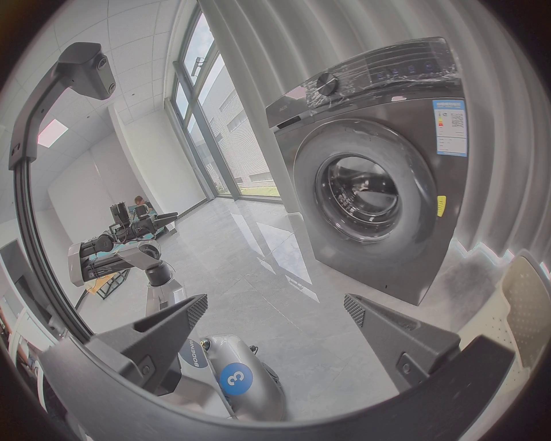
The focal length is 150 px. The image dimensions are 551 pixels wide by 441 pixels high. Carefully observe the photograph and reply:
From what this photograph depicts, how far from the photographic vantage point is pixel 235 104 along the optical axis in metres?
1.469

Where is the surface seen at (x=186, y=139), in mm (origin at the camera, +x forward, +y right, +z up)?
(3060, -2192, 1983)

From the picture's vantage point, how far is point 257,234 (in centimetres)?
141.5

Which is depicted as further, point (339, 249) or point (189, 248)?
point (189, 248)

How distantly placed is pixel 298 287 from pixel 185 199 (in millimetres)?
3750

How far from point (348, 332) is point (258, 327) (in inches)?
16.45

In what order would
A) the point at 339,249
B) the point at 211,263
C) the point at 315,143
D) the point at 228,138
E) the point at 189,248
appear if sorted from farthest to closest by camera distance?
the point at 228,138
the point at 189,248
the point at 211,263
the point at 339,249
the point at 315,143

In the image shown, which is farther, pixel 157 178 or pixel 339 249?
pixel 157 178

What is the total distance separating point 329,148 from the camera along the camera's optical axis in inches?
15.89

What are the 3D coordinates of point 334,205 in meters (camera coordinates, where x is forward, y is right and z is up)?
(0.568, 0.233, 0.060)

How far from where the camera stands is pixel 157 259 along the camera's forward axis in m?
0.389

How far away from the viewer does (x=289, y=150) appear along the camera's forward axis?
1.752ft

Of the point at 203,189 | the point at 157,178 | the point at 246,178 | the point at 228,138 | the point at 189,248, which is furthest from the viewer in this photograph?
the point at 203,189

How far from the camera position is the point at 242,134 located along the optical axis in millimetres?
1732

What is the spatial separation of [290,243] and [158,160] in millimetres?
3774

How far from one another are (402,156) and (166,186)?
13.639ft

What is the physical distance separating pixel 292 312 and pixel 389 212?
0.602 metres

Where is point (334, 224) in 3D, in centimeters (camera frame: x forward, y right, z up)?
(57.9, 23.6, -1.9)

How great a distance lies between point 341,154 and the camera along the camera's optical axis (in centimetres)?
38.8

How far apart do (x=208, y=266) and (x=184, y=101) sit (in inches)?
129.87

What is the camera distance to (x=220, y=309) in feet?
2.637

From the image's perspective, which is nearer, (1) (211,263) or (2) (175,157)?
(1) (211,263)

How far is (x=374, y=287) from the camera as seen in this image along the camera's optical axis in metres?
0.567
